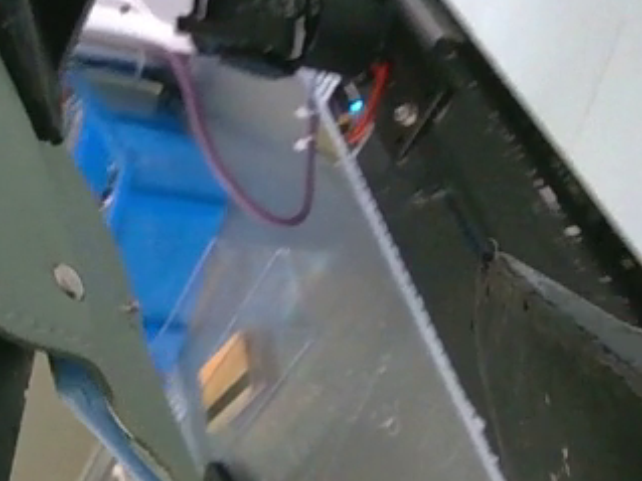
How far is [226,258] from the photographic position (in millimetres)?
809

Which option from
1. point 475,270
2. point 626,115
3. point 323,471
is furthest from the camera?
point 323,471

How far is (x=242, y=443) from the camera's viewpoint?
2.451ft

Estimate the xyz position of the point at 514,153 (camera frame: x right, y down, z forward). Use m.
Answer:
(0.109, -0.050, 0.500)

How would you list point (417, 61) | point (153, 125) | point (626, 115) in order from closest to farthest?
point (626, 115), point (417, 61), point (153, 125)

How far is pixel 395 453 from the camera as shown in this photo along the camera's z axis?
0.568m

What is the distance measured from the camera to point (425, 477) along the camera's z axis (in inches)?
21.28

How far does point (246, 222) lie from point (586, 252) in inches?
15.14

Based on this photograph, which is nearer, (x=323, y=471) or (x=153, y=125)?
(x=323, y=471)

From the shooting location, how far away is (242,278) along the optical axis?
2.550 feet

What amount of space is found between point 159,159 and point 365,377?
0.310 meters

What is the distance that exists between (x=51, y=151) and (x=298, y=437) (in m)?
0.518

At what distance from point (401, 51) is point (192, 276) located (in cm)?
34.2

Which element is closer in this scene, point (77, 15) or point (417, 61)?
point (77, 15)

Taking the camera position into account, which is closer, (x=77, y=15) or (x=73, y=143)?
(x=77, y=15)

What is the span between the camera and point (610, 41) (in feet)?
1.475

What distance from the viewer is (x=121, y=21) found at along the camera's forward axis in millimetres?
532

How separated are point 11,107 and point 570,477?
11.8 cm

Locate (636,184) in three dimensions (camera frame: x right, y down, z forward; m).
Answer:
(0.152, -0.028, 0.431)

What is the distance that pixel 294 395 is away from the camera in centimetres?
68.2

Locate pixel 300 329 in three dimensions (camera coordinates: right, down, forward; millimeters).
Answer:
(-17, 67, 683)

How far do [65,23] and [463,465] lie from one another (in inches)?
14.96

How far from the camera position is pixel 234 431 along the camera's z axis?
0.758 m
